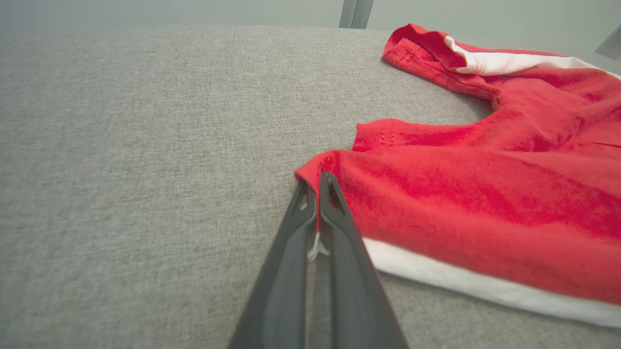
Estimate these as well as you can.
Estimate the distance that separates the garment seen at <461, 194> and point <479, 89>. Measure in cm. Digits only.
11.4

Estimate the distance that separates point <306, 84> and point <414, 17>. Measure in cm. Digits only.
57.4

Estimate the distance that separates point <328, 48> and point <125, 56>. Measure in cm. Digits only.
15.6

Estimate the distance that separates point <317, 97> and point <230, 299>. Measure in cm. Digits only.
12.3

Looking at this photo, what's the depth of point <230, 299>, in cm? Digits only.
8.0

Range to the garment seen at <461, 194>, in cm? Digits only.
9.6

